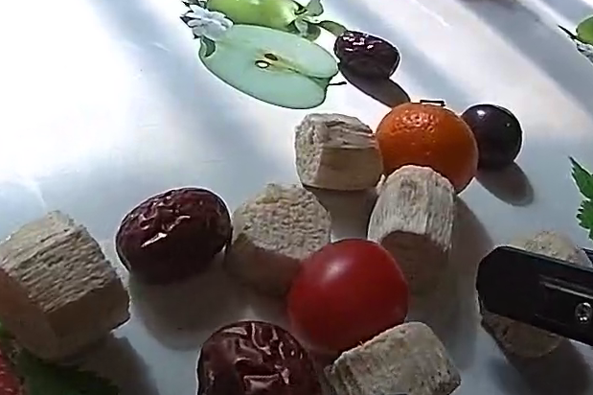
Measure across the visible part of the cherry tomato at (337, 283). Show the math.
True size ≈ 2.4 cm
Opposite edges: (319, 249), (368, 340)
Size in the image = √((368 - 319)² + (340 - 249)²) = 103 px
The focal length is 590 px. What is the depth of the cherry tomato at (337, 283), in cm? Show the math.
Distance = focal length · true size / size in the image = 590 · 2.4 / 103 = 13.7 cm
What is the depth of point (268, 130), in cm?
20.1
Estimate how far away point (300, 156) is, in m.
0.187
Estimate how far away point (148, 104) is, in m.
0.197
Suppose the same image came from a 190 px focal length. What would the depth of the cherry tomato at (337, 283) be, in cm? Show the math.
Distance = focal length · true size / size in the image = 190 · 2.4 / 103 = 4.4 cm
